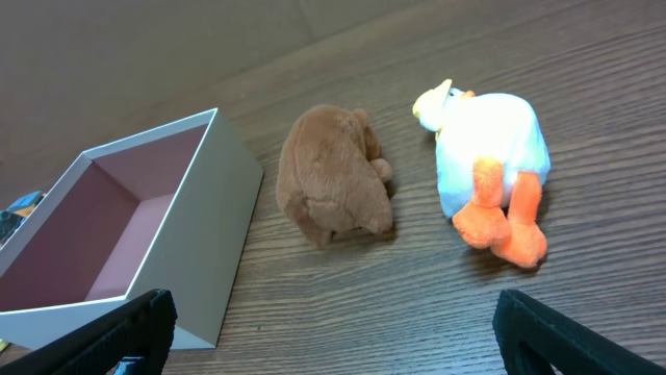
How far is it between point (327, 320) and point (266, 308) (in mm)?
54

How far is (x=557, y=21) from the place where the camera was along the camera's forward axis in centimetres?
36.9

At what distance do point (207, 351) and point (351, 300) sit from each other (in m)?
0.120

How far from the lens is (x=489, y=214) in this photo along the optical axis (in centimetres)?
20.1

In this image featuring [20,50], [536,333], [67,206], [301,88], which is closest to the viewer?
[536,333]

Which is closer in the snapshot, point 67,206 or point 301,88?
point 67,206

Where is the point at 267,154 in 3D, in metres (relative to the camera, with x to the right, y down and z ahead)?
(-0.074, -0.037, 0.406)

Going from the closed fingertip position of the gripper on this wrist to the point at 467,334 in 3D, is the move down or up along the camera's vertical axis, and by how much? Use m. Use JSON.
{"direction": "down", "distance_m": 0.055}

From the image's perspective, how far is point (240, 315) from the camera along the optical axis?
270 mm

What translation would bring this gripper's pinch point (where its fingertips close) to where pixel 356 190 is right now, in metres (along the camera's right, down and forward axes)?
(0.019, -0.032, 0.141)

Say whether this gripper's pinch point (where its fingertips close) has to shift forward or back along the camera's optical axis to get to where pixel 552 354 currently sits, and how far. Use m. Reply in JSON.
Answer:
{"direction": "back", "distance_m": 0.025}

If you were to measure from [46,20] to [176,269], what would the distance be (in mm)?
597

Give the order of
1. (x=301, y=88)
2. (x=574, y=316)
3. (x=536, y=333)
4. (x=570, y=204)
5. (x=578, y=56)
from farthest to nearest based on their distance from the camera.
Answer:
(x=301, y=88) > (x=578, y=56) > (x=570, y=204) > (x=574, y=316) > (x=536, y=333)

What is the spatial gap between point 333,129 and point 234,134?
0.432ft

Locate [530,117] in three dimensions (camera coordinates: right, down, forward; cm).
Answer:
(12.5, -4.3, 20.9)

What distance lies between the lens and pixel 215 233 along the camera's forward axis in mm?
275

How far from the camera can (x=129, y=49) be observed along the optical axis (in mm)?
594

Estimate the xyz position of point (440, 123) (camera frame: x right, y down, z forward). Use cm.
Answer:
(8.1, -4.6, 24.7)

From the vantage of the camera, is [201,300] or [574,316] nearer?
[574,316]

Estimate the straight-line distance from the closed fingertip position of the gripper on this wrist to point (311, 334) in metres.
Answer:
0.161

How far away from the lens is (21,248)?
0.298 metres

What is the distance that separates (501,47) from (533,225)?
0.834 ft

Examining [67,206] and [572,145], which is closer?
[572,145]

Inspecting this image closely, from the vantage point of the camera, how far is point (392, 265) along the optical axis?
251 millimetres

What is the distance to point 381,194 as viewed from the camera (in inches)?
9.76

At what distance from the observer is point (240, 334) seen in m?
0.259

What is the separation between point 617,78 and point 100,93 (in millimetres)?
794
